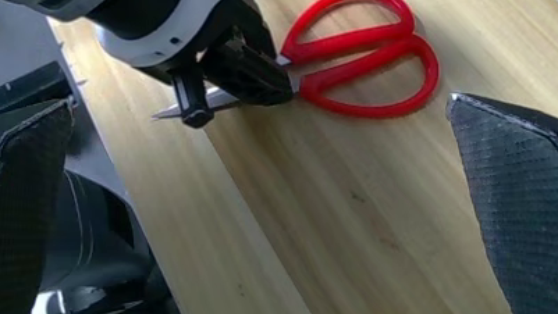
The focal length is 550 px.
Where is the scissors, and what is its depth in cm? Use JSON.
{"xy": [388, 43], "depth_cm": 34.3}
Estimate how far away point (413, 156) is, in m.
0.304
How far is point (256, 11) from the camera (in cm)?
28.2
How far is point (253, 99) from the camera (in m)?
0.311
